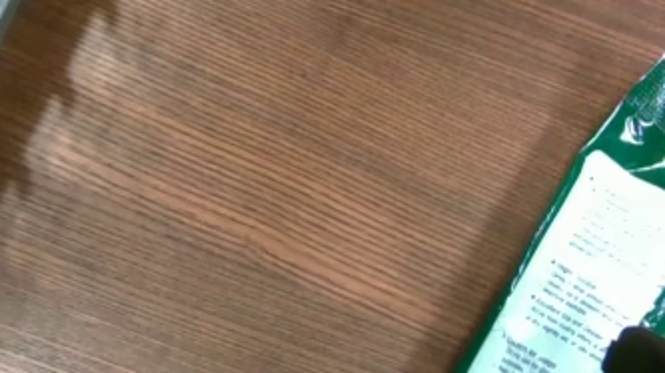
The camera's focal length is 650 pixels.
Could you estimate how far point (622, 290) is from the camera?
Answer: Approximately 10.2 inches.
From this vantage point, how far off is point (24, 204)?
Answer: Approximately 9.5 inches.
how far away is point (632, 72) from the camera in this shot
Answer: Approximately 10.5 inches.
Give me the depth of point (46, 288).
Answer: Approximately 9.6 inches.
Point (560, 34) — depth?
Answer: Approximately 10.3 inches.
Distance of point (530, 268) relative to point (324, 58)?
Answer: Approximately 4.4 inches.
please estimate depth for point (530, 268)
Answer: Approximately 10.0 inches.
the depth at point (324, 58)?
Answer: Approximately 9.9 inches.
